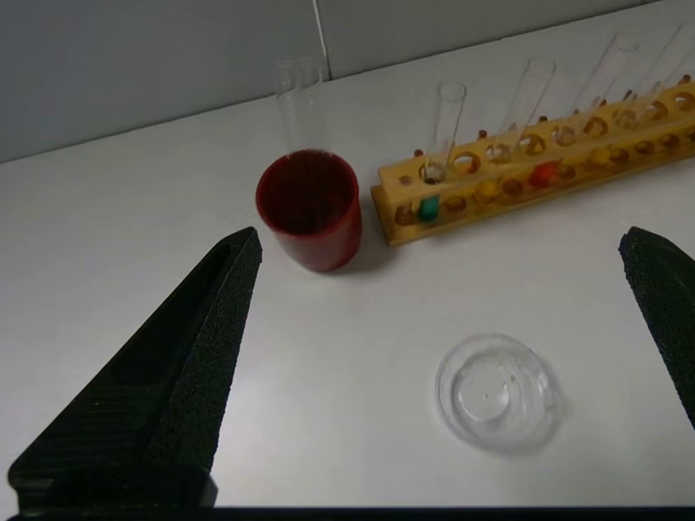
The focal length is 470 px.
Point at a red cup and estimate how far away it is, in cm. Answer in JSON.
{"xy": [308, 185], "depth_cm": 41.1}
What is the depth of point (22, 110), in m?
0.45
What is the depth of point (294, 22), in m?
0.46
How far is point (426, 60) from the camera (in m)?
0.55
